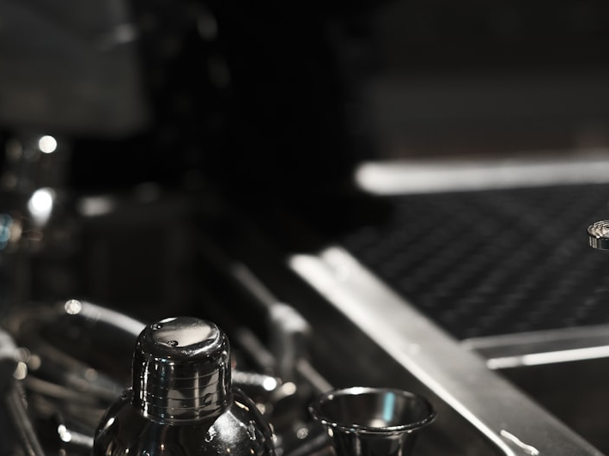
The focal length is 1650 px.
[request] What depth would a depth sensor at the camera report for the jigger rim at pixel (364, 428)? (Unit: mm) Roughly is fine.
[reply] 752 mm.
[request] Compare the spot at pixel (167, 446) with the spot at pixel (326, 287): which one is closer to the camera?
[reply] The spot at pixel (167, 446), it seems.
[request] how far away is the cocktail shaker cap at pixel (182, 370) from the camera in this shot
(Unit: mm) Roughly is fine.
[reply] Approximately 710 mm.
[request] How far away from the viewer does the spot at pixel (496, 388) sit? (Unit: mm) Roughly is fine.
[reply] Roughly 852 mm.
